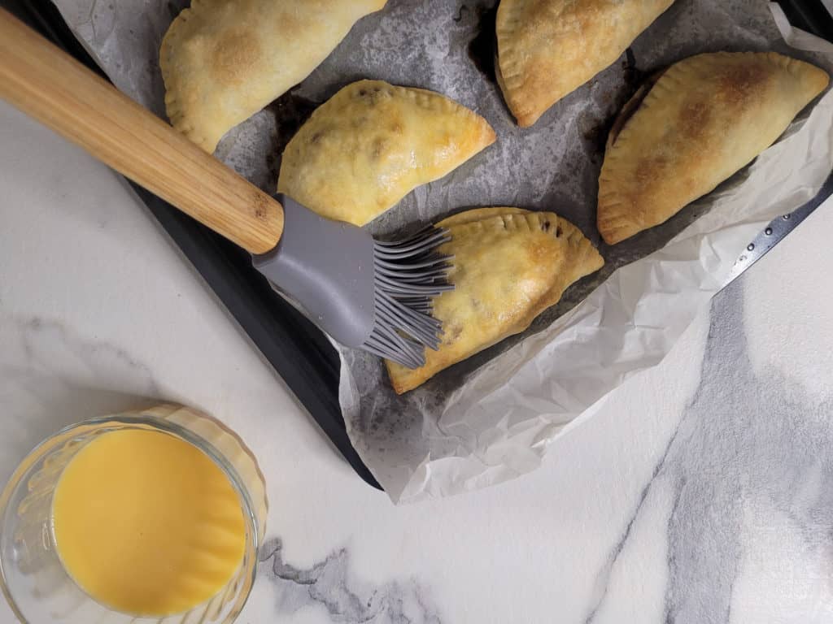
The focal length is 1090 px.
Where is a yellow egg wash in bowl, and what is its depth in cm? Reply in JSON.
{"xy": [147, 522], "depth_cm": 45.7}
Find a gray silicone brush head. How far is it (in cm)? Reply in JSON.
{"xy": [361, 282], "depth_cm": 43.4}
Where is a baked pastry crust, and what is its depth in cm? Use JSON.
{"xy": [499, 281], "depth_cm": 48.2}
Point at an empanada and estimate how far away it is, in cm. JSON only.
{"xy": [695, 132], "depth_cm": 47.5}
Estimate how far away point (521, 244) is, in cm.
48.2
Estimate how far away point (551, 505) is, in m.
0.497
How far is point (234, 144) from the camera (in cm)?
47.8
